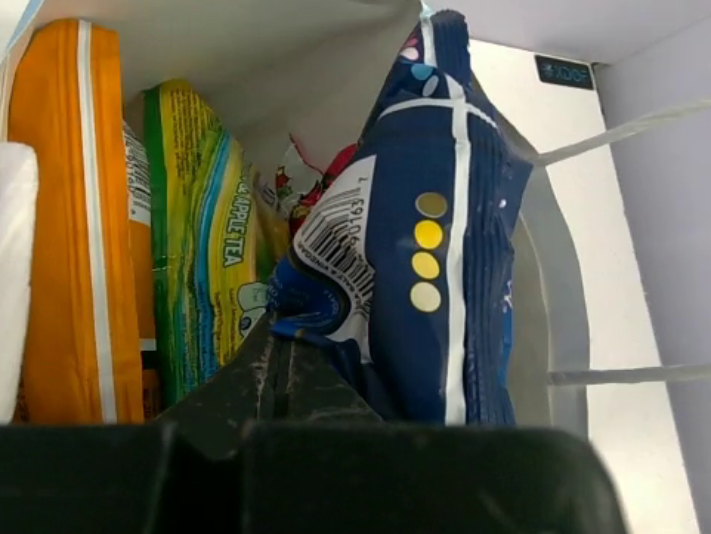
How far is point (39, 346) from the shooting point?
0.136m

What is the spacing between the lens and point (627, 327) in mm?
686

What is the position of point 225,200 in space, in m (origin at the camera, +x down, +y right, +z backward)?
(-0.021, -0.042, -0.183)

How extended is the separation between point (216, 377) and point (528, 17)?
0.614 meters

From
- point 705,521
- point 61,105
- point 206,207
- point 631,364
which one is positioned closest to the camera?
point 61,105

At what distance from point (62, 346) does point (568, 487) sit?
13.2 cm

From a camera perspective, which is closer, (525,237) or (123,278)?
(123,278)

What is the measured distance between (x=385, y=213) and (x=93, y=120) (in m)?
0.085

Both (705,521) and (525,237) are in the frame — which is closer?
(525,237)

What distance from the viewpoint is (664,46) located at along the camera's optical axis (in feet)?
2.398

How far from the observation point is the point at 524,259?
211 mm

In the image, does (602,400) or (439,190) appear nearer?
(439,190)

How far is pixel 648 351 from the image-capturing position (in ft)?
2.302

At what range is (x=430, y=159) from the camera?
0.122 m

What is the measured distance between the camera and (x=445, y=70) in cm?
13.9

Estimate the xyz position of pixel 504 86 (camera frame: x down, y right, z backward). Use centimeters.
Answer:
(-19.5, 16.1, -64.0)

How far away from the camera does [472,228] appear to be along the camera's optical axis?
0.116m

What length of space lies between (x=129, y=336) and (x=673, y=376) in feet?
2.373

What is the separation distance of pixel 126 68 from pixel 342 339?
124 mm

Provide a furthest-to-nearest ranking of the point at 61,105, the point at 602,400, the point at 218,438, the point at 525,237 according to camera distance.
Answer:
the point at 602,400 → the point at 525,237 → the point at 61,105 → the point at 218,438

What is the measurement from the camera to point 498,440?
35 mm

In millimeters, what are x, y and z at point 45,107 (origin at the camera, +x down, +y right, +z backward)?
(-42, -81, -145)

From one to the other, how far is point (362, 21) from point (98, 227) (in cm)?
10.5
